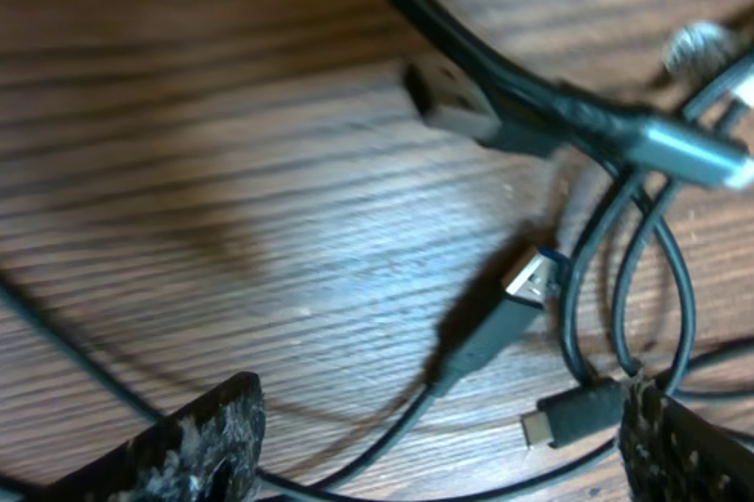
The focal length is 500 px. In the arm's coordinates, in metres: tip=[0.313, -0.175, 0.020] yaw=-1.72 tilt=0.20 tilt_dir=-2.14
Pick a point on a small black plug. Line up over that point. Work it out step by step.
Small black plug: at (555, 421)
Spot straight below the gripper: (424, 304)
Error right in the picture: about 0.034 m
Error up in the picture: about -0.039 m
Picture right, in the arm's axes = (cos(yaw), sin(yaw)) = (cos(-1.72), sin(-1.72)) = (-0.149, -0.989)
Picture up, in the arm's axes = (-sin(yaw), cos(yaw)) = (0.989, -0.149)
Move = error right * picture right + error up * picture up = 0.034 * (-0.149, -0.989) + (-0.039) * (0.989, -0.149) = (-0.044, -0.028) m
Goal = tip + move = (0.313, -0.175) + (-0.044, -0.028) = (0.269, -0.203) m
Distance to move = sqrt((-0.044)^2 + (-0.028)^2) = 0.052 m
Lined up before the move (within 0.02 m)? 0.052 >= 0.02, so no
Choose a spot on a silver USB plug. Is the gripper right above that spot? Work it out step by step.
Silver USB plug: at (529, 281)
Spot straight below the gripper: (424, 304)
Error right in the picture: about 0.024 m
Error up in the picture: about 0.008 m
Picture right, in the arm's axes = (cos(yaw), sin(yaw)) = (cos(-1.72), sin(-1.72)) = (-0.149, -0.989)
Picture up, in the arm's axes = (-sin(yaw), cos(yaw)) = (0.989, -0.149)
Move = error right * picture right + error up * picture up = 0.024 * (-0.149, -0.989) + 0.008 * (0.989, -0.149) = (0.004, -0.025) m
Goal = tip + move = (0.313, -0.175) + (0.004, -0.025) = (0.317, -0.200) m
Distance to move = sqrt(0.004^2 + (-0.025)^2) = 0.025 m
Lined up (within 0.02 m)? 0.025 >= 0.02, so no
